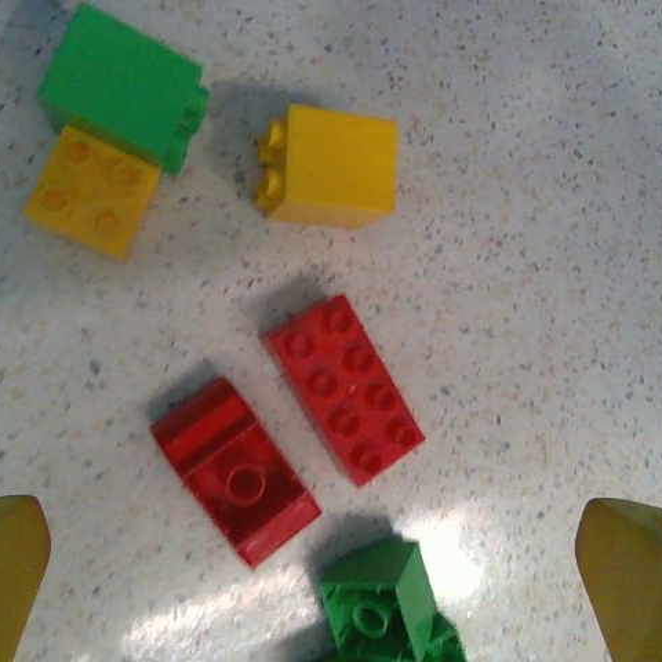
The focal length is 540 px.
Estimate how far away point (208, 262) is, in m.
0.195
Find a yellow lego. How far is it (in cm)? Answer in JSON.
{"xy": [331, 159], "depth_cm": 17.4}
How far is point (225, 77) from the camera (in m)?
0.196
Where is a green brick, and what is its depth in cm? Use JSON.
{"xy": [116, 83], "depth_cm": 15.6}
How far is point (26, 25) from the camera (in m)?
0.178
